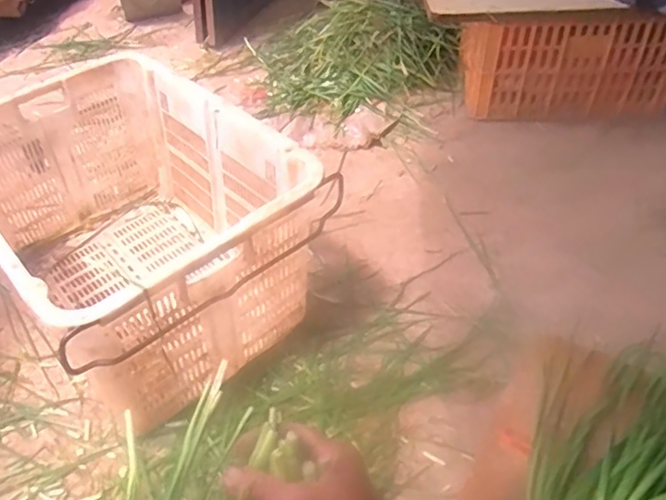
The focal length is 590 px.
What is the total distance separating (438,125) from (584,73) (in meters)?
0.408

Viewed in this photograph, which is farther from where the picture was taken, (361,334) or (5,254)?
(361,334)

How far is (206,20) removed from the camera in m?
2.205

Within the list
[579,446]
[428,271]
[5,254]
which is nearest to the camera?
[579,446]

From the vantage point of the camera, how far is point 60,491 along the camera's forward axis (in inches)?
38.00

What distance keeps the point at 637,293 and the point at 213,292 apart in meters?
0.890

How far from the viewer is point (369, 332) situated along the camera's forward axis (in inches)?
48.13

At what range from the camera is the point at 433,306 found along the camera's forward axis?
1287 millimetres

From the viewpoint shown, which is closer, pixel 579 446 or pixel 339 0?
pixel 579 446

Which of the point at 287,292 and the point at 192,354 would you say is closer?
the point at 192,354

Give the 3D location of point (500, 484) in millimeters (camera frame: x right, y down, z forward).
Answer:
(170, 242, 678)

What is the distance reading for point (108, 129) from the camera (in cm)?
143.3

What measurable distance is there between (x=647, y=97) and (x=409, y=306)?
1029mm

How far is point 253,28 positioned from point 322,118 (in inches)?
32.08

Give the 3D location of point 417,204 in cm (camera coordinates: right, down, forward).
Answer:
(20.6, -12.0, 154.2)

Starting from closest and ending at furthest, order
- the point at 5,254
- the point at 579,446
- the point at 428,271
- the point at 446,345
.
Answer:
the point at 579,446 < the point at 5,254 < the point at 446,345 < the point at 428,271

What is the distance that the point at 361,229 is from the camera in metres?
1.460

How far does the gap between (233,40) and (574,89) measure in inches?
48.91

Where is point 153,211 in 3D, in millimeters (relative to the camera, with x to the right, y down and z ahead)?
(-461, -98, 1474)

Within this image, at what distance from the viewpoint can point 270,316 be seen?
3.630 ft

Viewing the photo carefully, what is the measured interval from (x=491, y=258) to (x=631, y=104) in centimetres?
75.5

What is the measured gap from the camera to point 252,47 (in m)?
2.221

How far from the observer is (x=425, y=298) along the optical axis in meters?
1.301
